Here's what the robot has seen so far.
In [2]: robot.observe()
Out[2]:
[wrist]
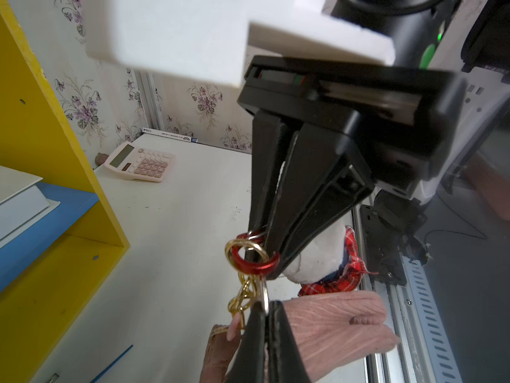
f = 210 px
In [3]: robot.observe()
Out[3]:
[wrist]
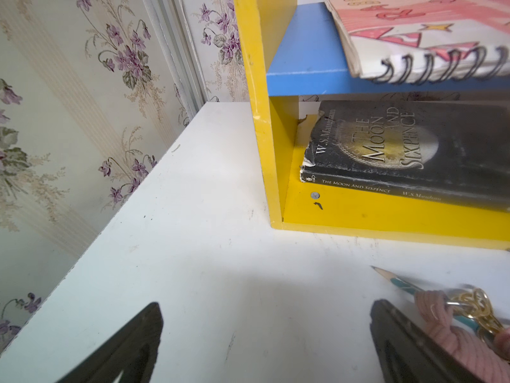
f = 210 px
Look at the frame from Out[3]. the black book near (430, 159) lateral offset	17cm to the right
